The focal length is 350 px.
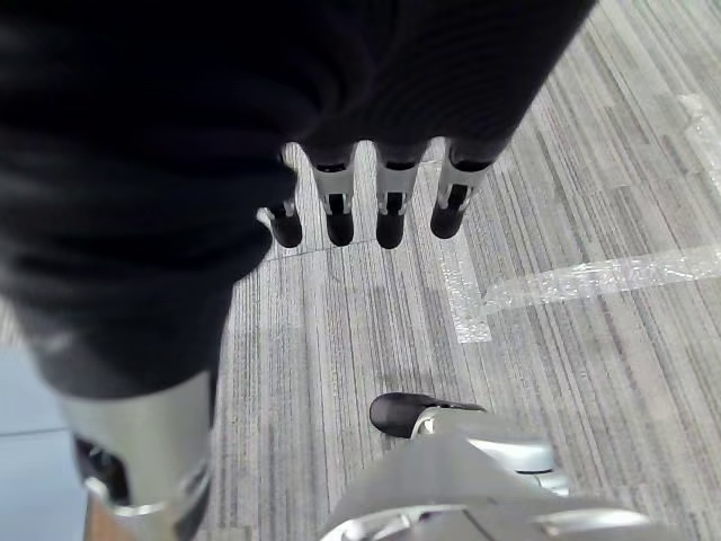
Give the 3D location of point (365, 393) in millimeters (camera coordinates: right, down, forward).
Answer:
(38, 183, 610)

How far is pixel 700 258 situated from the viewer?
56.0cm

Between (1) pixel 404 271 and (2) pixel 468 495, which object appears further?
(1) pixel 404 271

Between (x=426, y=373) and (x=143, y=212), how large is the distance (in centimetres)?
58.4

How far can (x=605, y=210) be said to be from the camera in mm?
617

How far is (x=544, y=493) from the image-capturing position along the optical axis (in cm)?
19.0

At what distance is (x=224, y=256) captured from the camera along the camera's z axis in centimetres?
7.4

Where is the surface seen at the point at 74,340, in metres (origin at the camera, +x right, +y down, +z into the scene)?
(-0.057, 0.012, 0.076)

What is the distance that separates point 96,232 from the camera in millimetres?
68

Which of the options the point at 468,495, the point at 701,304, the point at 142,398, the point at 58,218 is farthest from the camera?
the point at 701,304

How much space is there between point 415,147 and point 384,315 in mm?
551

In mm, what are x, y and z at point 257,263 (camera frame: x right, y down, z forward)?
(-20, -6, 85)

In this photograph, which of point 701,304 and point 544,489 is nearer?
point 544,489

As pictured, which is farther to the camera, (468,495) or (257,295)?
(257,295)

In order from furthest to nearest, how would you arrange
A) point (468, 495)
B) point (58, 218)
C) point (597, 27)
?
point (597, 27) > point (468, 495) > point (58, 218)

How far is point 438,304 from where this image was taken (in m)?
0.629

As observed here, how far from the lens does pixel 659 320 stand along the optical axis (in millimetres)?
547

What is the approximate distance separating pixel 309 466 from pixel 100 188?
61.6 centimetres

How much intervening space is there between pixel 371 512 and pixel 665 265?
25.33 inches

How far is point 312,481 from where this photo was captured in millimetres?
584

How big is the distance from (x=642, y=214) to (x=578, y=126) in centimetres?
20.6

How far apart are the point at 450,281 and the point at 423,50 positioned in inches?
23.65

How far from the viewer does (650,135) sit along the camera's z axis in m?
0.645
